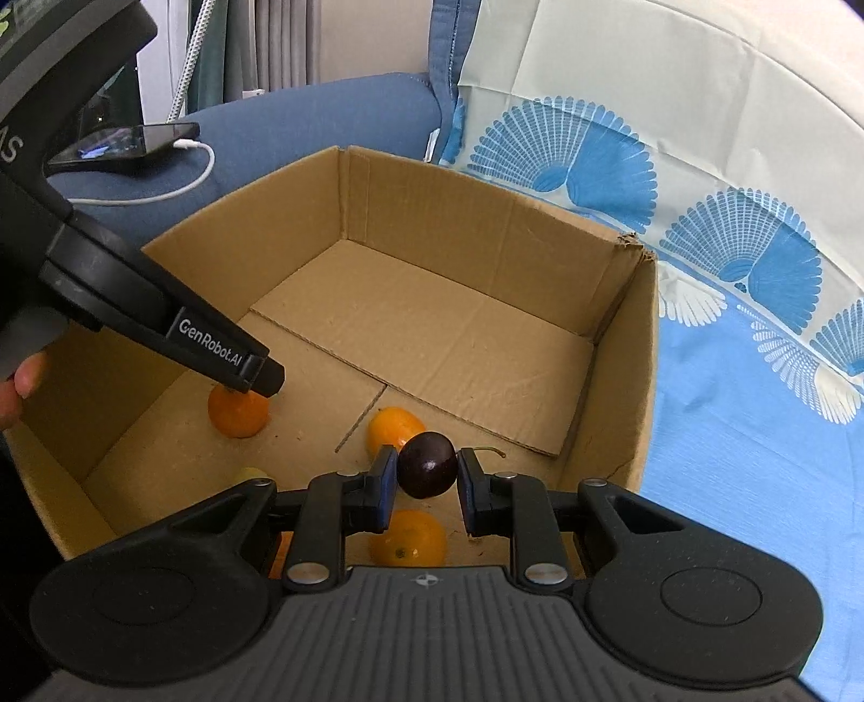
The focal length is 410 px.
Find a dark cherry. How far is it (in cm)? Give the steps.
Pixel: (427, 466)
Opposite edges: (419, 433), (433, 496)
Apparent span = sqrt((433 - 419)**2 + (496 - 433)**2) = 65 px
Physical span ~ 2.3 cm
Depth = focal length * physical span / apparent span = 410 * 2.3 / 65 = 14.5 cm
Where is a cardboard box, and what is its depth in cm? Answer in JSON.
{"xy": [466, 303], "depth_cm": 34.4}
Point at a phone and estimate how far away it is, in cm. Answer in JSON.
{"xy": [121, 149], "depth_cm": 21.6}
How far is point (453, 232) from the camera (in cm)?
32.9
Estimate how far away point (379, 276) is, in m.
0.35
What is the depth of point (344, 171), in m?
0.33
